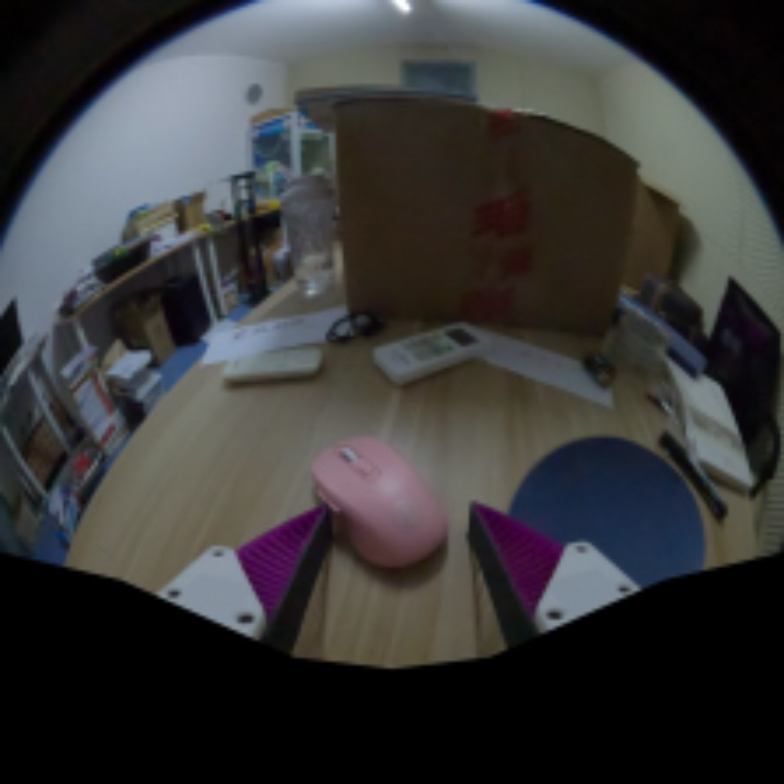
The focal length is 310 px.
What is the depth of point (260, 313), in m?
0.468
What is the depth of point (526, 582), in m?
0.079
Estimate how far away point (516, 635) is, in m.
0.065
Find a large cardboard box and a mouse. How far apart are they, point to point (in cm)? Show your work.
Large cardboard box: pixel (449, 211), depth ≈ 31.5 cm
Mouse: pixel (390, 516), depth ≈ 16.0 cm
Gap across the image ≈ 29.1 cm
Depth gap = 31.5 - 16.0 = 15.5 cm
Total distance = √(gap across the image² + depth gap²) = √(29.1² + 15.5²) = 33.0 cm
